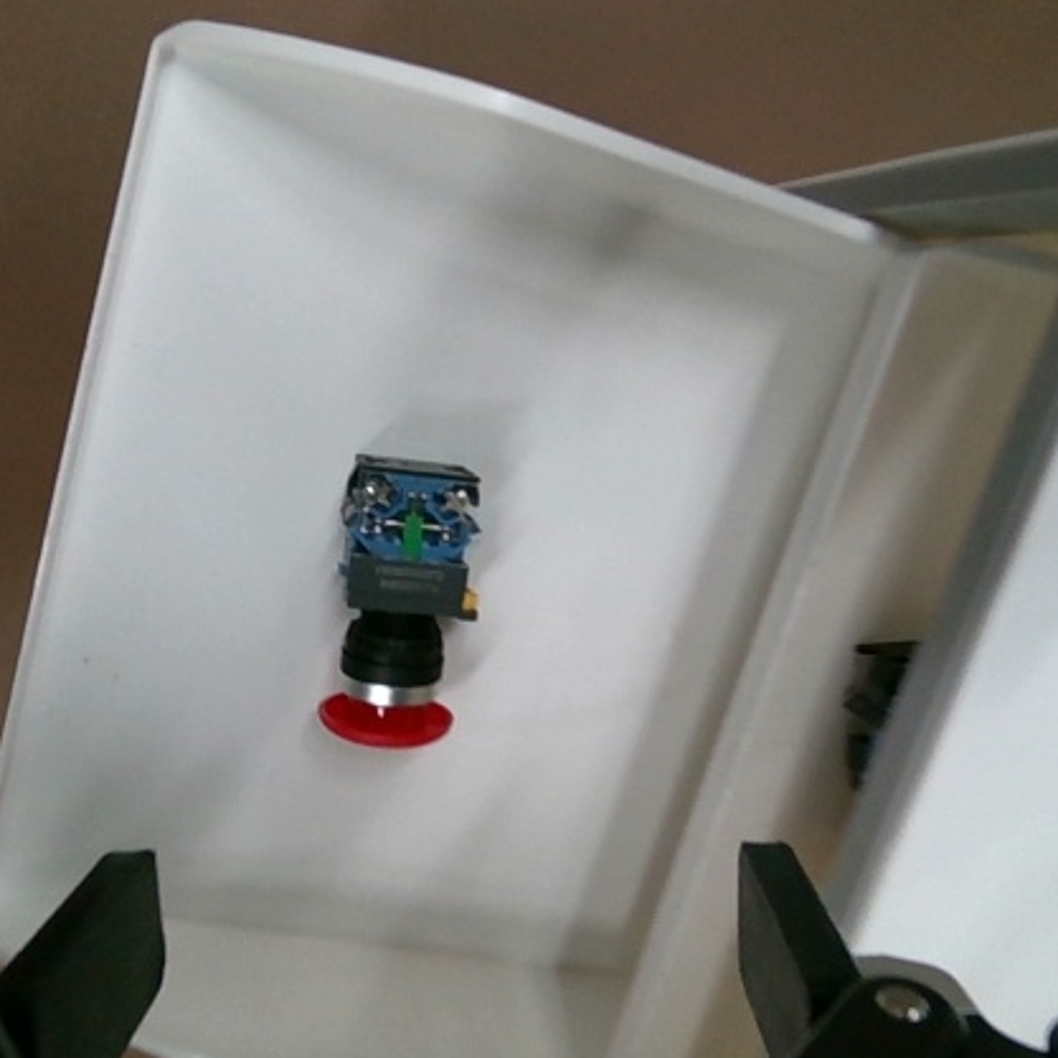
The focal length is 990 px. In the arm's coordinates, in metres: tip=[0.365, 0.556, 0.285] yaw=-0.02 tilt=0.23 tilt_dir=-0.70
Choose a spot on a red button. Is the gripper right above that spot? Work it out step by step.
Red button: at (404, 605)
Spot straight below the gripper: (396, 616)
Error right in the picture ~ 0.003 m
Error up in the picture ~ 0.004 m
Picture right, in the arm's axes = (cos(yaw), sin(yaw)) = (cos(-0.02), sin(-0.02)) = (1.000, -0.020)
Picture up, in the arm's axes = (-sin(yaw), cos(yaw)) = (0.020, 1.000)
Move = error right * picture right + error up * picture up = 0.003 * (1.000, -0.020) + 0.004 * (0.020, 1.000) = (0.003, 0.004) m
Target = tip + move = (0.365, 0.556) + (0.003, 0.004) = (0.368, 0.560) m
Length of the move = sqrt(0.003**2 + 0.004**2) = 0.005 m
Lined up (within 0.02 m)? 0.005 < 0.02, so yes
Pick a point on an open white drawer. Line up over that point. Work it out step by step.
Open white drawer: at (183, 427)
Spot straight below the gripper: (396, 616)
Error right in the picture ~ -0.054 m
Error up in the picture ~ 0.053 m
Picture right, in the arm's axes = (cos(yaw), sin(yaw)) = (cos(-0.02), sin(-0.02)) = (1.000, -0.020)
Picture up, in the arm's axes = (-sin(yaw), cos(yaw)) = (0.020, 1.000)
Move = error right * picture right + error up * picture up = -0.054 * (1.000, -0.020) + 0.053 * (0.020, 1.000) = (-0.053, 0.054) m
Target = tip + move = (0.365, 0.556) + (-0.053, 0.054) = (0.312, 0.610) m
Length of the move = sqrt((-0.053)**2 + 0.054**2) = 0.076 m
Lined up already (within 0.02 m)? 0.076 >= 0.02, so no
